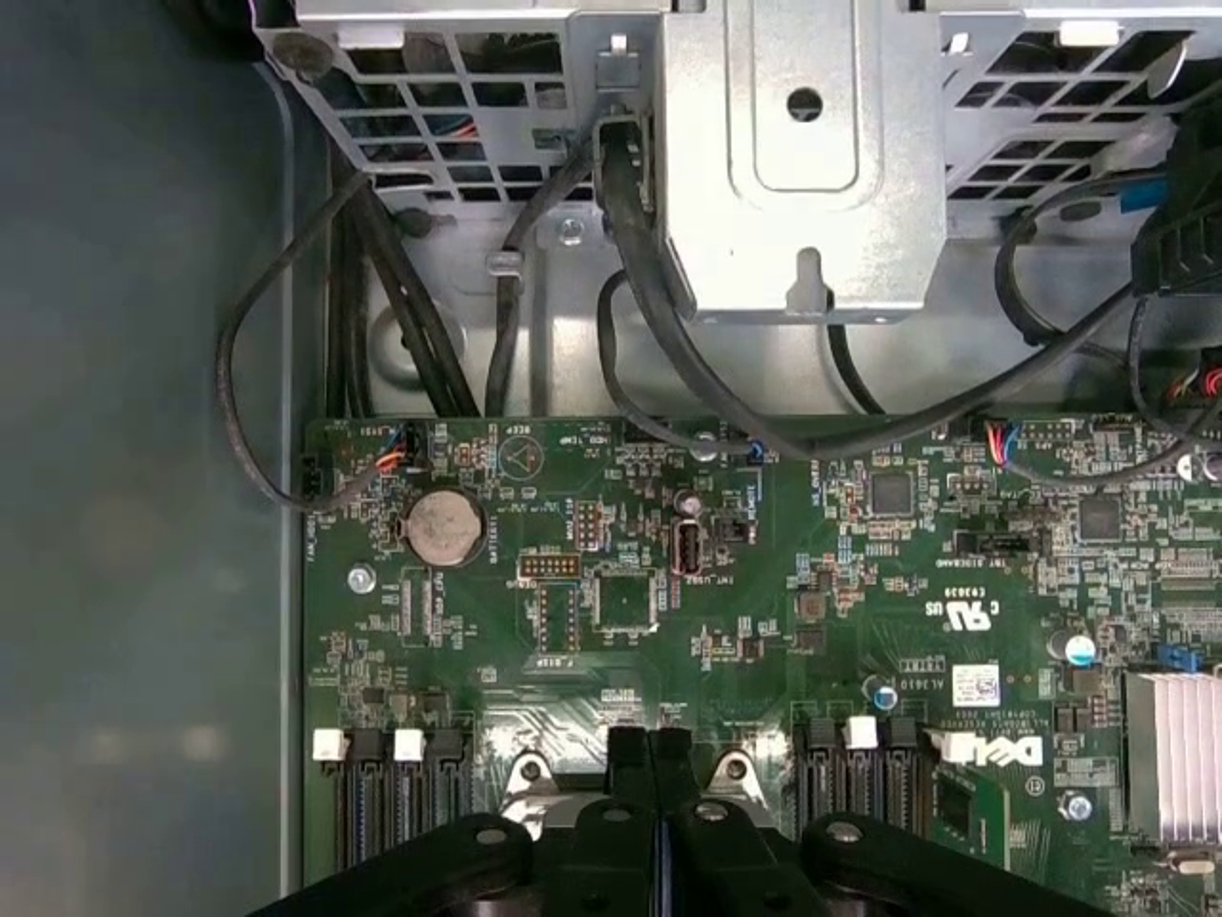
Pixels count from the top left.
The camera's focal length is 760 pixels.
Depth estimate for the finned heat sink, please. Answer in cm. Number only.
19.6
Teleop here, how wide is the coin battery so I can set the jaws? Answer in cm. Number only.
2.2
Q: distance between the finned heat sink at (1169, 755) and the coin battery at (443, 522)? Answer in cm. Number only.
20.0
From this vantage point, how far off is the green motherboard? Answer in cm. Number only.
20.8
